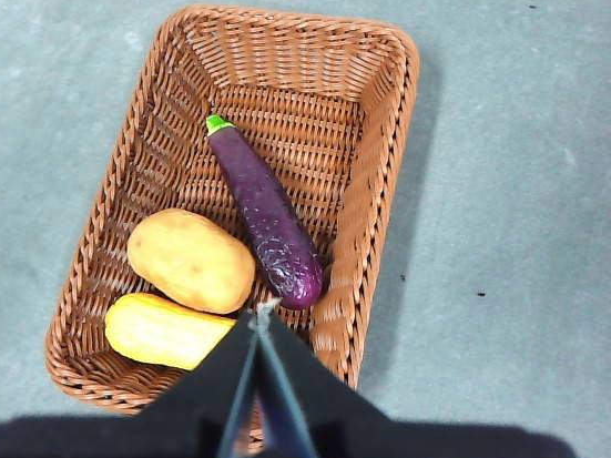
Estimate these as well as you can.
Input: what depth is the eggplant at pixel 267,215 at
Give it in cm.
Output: 33.2 centimeters.
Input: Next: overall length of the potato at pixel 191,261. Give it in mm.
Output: 86 millimeters.
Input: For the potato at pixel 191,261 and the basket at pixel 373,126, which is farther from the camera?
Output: The basket.
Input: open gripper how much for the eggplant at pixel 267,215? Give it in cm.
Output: 3.4 centimeters.
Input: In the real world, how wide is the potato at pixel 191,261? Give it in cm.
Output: 5.6 centimeters.
